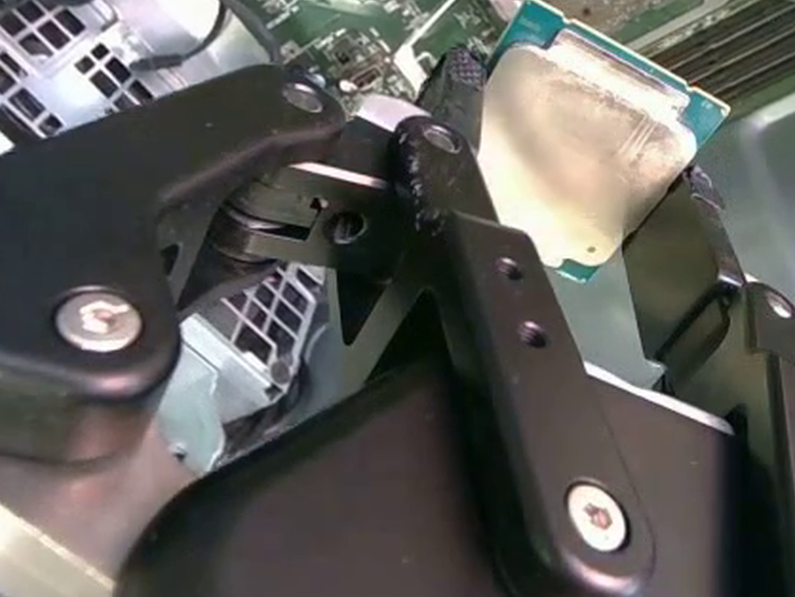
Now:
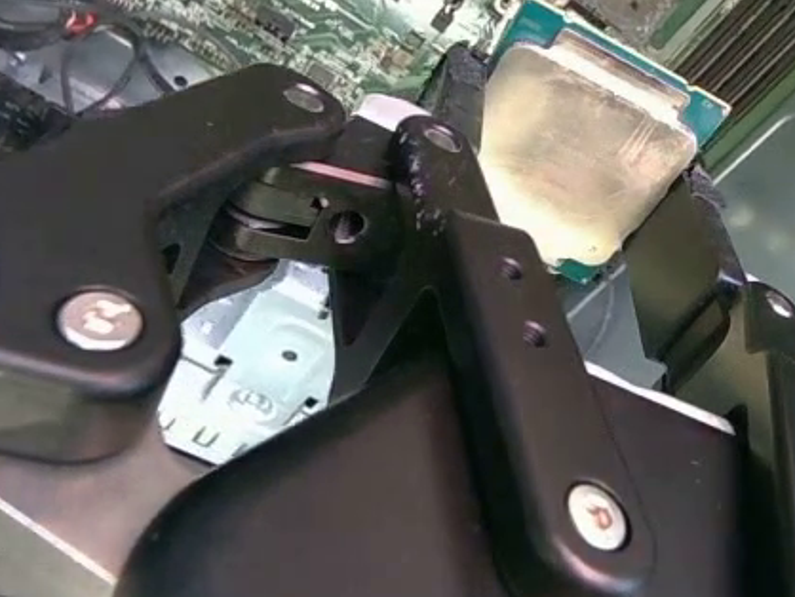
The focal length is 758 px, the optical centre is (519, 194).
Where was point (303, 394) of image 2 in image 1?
hidden
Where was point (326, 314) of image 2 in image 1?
hidden
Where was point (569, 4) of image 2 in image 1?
out of view
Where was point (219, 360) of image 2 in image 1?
hidden
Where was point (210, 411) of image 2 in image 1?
hidden
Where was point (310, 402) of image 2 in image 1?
hidden
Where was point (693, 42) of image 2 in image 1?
hidden
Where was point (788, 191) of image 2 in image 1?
hidden
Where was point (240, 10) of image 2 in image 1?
out of view
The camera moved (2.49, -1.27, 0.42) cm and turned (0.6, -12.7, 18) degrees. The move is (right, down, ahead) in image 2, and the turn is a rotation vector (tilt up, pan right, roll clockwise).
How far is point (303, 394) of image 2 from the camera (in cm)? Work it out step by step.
In image 1: hidden, so can't triangulate
Depth ≈ 30.8 cm
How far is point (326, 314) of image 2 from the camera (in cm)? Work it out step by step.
In image 1: hidden, so can't triangulate
Depth ≈ 28.3 cm
